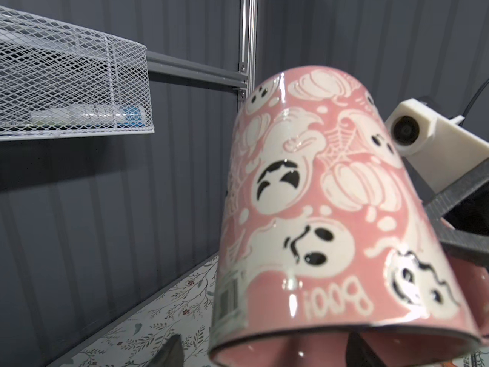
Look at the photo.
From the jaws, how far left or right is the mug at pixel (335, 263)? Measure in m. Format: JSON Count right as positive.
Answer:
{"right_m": 0.019}
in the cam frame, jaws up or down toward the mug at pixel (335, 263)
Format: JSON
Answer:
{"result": "up"}
